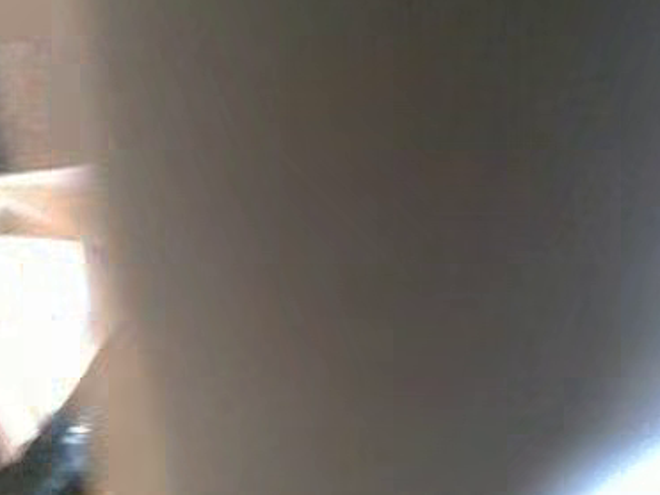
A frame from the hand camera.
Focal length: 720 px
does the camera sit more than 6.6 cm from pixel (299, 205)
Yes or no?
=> no
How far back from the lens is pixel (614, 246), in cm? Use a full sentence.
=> The z-distance from the camera to pixel (614, 246) is 4.8 cm.
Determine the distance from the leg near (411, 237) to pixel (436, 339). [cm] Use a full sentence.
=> Measured in 3D, the distance from the leg near (411, 237) to pixel (436, 339) is 0.8 cm.
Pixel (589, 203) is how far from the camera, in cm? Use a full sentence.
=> From the viewpoint of this photo, pixel (589, 203) is 4.7 cm away.
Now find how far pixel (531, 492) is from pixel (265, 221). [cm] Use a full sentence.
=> distance from pixel (265, 221) to pixel (531, 492) is roughly 2.9 cm
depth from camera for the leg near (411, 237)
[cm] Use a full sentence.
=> From the viewpoint of this photo, the leg near (411, 237) is 5.0 cm away.
